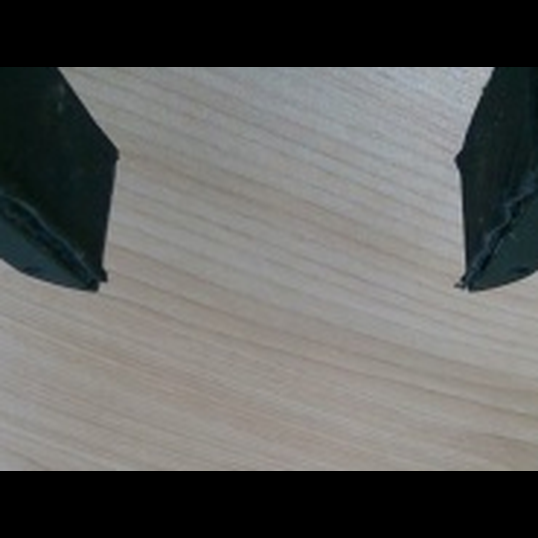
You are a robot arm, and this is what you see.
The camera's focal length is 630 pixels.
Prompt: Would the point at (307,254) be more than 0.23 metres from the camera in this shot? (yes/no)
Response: No

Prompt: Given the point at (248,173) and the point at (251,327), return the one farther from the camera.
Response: The point at (251,327)

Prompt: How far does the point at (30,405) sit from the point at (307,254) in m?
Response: 0.118 metres

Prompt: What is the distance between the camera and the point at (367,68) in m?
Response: 0.147 metres

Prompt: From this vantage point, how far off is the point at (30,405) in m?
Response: 0.228 metres

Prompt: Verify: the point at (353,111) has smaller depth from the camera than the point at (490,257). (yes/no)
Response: No

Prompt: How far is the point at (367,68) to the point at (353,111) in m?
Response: 0.011 metres

